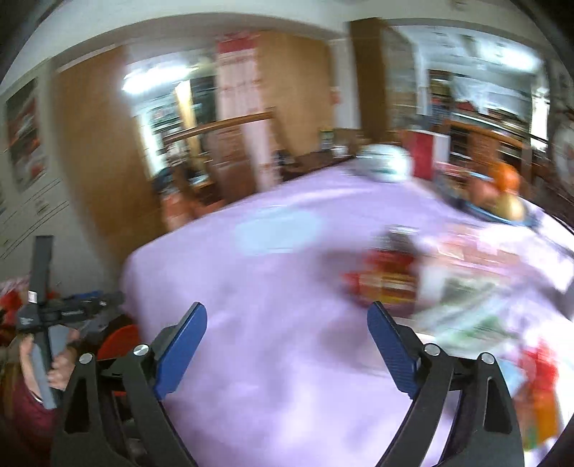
### At what distance from the camera does point column 154, row 325 appear?
0.22 m

### At what distance from the camera does point column 410, row 74 appear?
1.95 m

### At what distance from the camera does point column 366, row 187 appear?
0.50 m

### At what distance from the camera does point column 166, row 183 appear?
3.79 m

